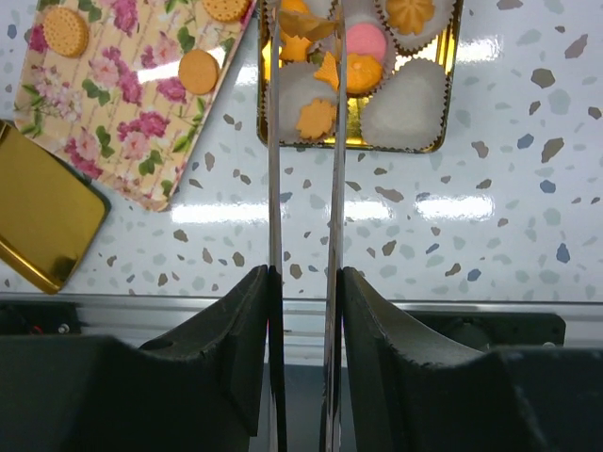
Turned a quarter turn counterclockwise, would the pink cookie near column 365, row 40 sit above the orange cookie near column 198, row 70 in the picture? yes
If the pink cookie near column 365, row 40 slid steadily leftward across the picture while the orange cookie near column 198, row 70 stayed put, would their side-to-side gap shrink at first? yes
